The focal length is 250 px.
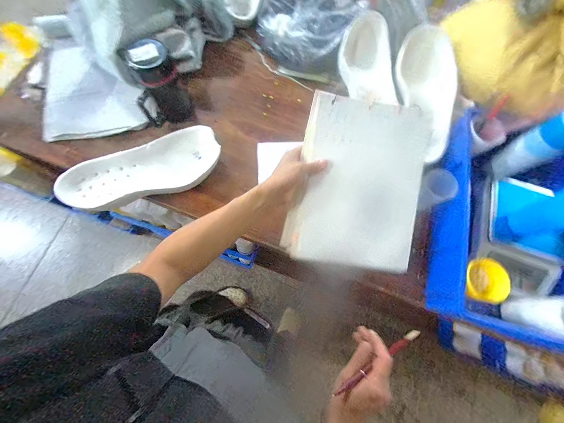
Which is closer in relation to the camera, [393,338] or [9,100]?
[9,100]

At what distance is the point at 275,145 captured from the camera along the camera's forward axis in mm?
568

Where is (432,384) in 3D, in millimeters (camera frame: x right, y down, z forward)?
(740, 853, 1211)

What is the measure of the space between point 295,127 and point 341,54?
0.621ft

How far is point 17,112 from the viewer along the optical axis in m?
0.527

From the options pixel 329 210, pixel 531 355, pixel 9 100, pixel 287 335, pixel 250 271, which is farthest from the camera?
pixel 250 271

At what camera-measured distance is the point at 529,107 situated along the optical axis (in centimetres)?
43.5

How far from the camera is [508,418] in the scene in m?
1.194

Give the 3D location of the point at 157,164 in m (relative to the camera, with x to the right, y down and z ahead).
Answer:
(-0.255, -0.096, 0.502)

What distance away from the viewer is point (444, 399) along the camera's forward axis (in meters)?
1.184

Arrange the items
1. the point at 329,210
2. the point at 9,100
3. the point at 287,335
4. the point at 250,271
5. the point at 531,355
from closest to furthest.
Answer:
the point at 329,210
the point at 9,100
the point at 531,355
the point at 287,335
the point at 250,271

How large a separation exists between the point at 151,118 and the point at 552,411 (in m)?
1.967

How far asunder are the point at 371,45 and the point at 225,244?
0.548 meters

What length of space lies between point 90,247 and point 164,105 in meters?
1.194

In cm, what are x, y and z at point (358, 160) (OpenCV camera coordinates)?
(13.9, -9.3, 44.8)

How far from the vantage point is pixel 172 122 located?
560mm

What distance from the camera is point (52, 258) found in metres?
1.304

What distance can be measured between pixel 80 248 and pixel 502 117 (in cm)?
175.9

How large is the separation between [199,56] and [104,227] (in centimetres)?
109.7

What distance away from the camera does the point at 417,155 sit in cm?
44.4

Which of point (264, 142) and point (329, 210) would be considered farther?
point (264, 142)

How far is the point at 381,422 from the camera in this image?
1257mm
